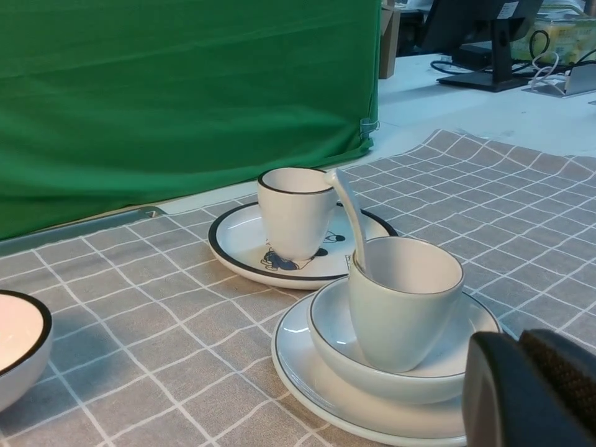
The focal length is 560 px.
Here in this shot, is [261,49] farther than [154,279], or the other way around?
[261,49]

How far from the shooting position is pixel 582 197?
762 mm

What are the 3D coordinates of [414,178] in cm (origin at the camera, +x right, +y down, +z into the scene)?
(16.8, -6.5, 80.9)

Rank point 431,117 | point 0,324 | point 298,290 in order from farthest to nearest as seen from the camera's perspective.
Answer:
point 431,117, point 298,290, point 0,324

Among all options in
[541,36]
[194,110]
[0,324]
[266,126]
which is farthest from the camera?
[541,36]

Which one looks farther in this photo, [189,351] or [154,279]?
[154,279]

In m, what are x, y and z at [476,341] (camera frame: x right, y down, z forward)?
(0.035, 0.023, 0.111)

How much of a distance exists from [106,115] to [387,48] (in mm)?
1177

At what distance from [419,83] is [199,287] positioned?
120.9cm

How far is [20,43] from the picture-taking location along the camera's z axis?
0.546 metres

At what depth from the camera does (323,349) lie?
35.0 cm

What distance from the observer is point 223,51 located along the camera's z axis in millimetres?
694

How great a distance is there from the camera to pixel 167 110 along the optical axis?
0.667m

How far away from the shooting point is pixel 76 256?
545 mm

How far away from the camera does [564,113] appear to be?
1.256 meters

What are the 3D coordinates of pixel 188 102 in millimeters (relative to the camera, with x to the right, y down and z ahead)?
(-133, -147, 682)

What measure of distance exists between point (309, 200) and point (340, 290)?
4.26 inches

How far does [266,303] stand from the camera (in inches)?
18.86

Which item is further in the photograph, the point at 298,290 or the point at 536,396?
the point at 298,290

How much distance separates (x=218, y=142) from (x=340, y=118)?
0.227 meters

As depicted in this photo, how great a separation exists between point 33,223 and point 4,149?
0.272 ft

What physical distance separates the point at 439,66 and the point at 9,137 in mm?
1454

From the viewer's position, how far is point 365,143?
91.1cm
